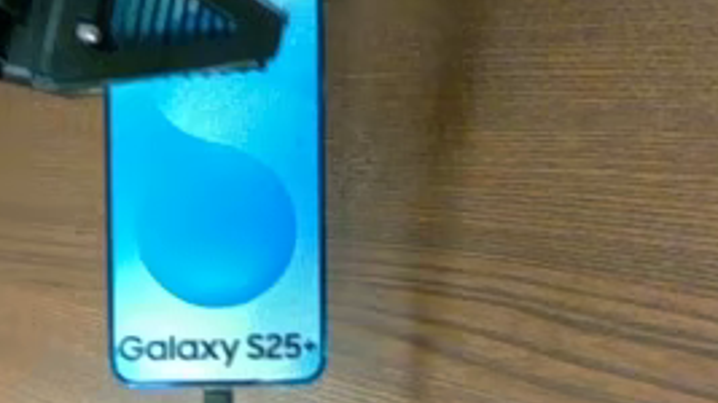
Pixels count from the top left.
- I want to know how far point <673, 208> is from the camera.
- The camera is 27 cm from point <673, 208>.
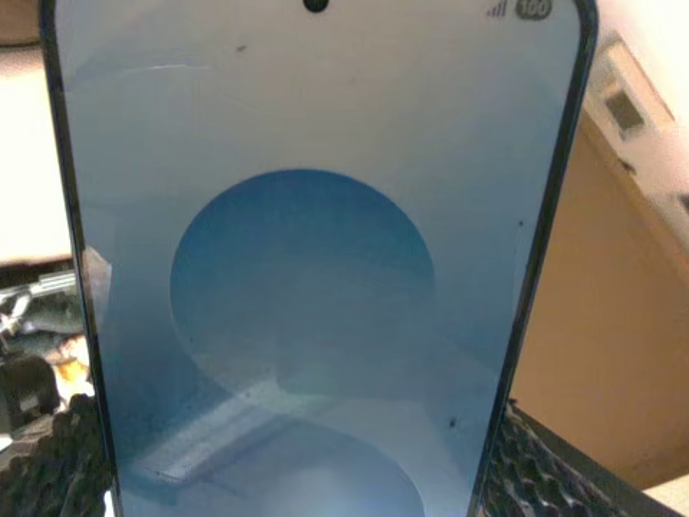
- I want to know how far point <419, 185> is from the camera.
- The camera is 7 cm from point <419, 185>.
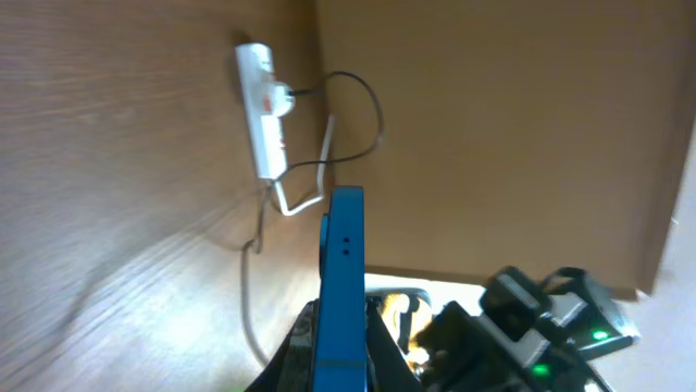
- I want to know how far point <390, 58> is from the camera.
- The camera is 84 cm from point <390, 58>.
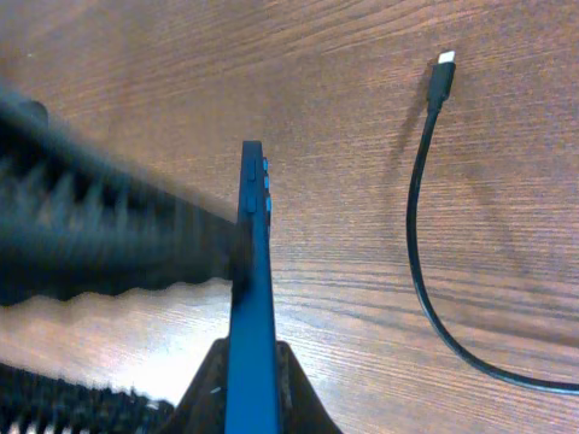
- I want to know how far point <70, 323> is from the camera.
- The camera is 42 cm from point <70, 323>.
